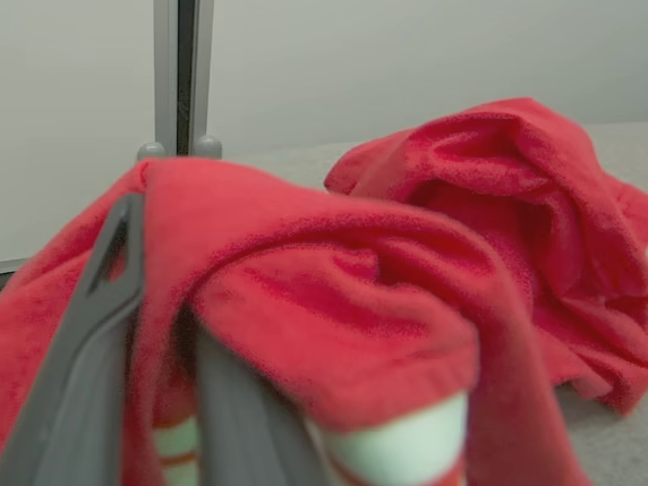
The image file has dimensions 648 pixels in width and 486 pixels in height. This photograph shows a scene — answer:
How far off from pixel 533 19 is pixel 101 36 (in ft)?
2.087

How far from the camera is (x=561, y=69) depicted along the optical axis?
97.5 cm

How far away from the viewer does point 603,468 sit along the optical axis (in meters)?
0.259

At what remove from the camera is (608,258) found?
0.240 m

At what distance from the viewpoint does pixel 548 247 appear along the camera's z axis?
243 mm

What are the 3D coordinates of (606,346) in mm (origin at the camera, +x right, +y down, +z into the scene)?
(110, 40, 263)

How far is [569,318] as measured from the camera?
25.7 centimetres

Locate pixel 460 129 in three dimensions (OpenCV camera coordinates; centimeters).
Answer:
(5.2, -4.5, 23.6)

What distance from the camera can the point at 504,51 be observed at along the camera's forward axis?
2.962 feet

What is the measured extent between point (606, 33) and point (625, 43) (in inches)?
2.04

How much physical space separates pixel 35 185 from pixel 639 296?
0.653 meters

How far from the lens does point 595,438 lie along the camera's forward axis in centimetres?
27.0

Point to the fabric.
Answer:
[307, 278]

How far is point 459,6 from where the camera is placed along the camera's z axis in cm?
81.6
